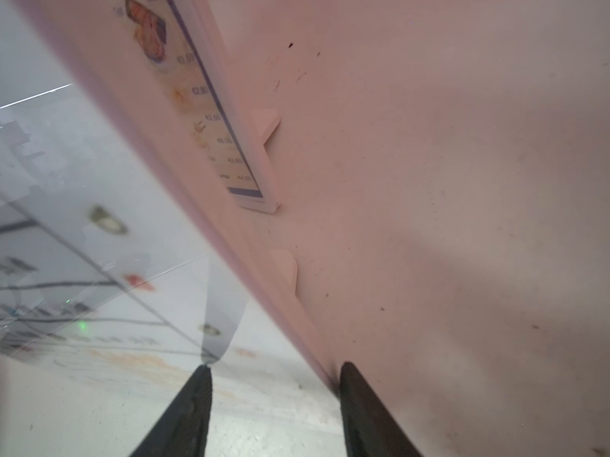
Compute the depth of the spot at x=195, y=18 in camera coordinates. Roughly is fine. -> About 127 mm.
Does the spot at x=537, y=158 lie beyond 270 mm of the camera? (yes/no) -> No.
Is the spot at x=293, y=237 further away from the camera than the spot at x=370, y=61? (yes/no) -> No.
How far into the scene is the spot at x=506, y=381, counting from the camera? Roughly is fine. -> About 140 mm.
